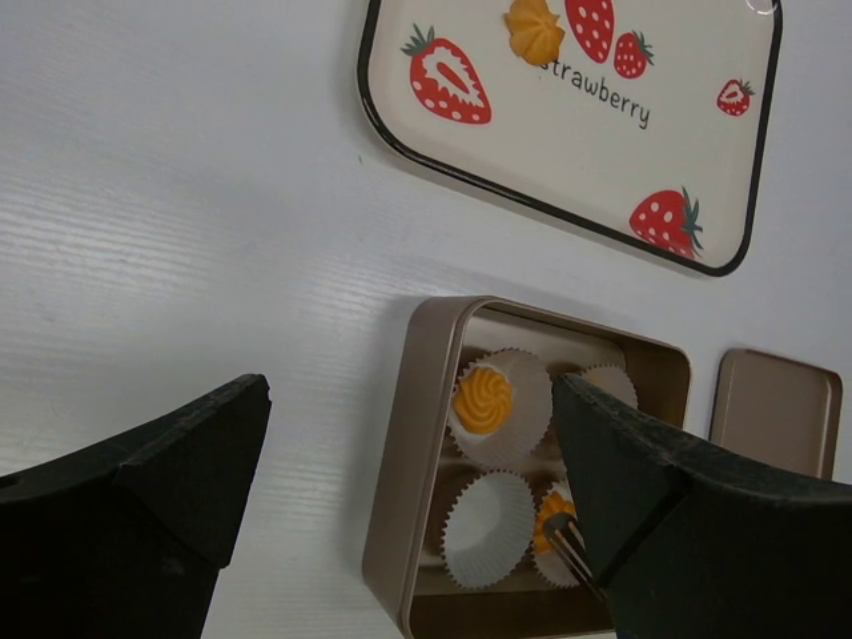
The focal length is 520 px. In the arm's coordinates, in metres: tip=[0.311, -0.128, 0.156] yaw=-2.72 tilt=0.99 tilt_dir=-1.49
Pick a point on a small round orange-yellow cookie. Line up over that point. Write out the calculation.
Small round orange-yellow cookie: at (537, 33)
Spot straight below the gripper: (294, 361)
Error right in the image ~ 0.152 m
Error up in the image ~ 0.210 m
Image right, in the arm's axes = (cos(yaw), sin(yaw)) = (cos(-2.72), sin(-2.72)) = (-0.912, -0.409)
Image up, in the arm's axes = (-sin(yaw), cos(yaw)) = (0.409, -0.912)
Move = error right * image right + error up * image up = 0.152 * (-0.912, -0.409) + 0.210 * (0.409, -0.912) = (-0.053, -0.254) m
New position = tip + move = (0.311, -0.128) + (-0.053, -0.254) = (0.258, -0.382) m
Distance to move = sqrt((-0.053)**2 + (-0.254)**2) = 0.259 m
Lined up before moving (within 0.02 m)? 0.259 >= 0.02, so no
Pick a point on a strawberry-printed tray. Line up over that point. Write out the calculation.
Strawberry-printed tray: at (614, 116)
Spot straight below the gripper: (294, 361)
Error right in the image ~ 0.226 m
Error up in the image ~ 0.171 m
Image right, in the arm's axes = (cos(yaw), sin(yaw)) = (cos(-2.72), sin(-2.72)) = (-0.912, -0.409)
Image up, in the arm's axes = (-sin(yaw), cos(yaw)) = (0.409, -0.912)
Move = error right * image right + error up * image up = 0.226 * (-0.912, -0.409) + 0.171 * (0.409, -0.912) = (-0.136, -0.248) m
New position = tip + move = (0.311, -0.128) + (-0.136, -0.248) = (0.175, -0.376) m
Distance to move = sqrt((-0.136)**2 + (-0.248)**2) = 0.283 m
Lined up before moving (within 0.02 m)? 0.283 >= 0.02, so no
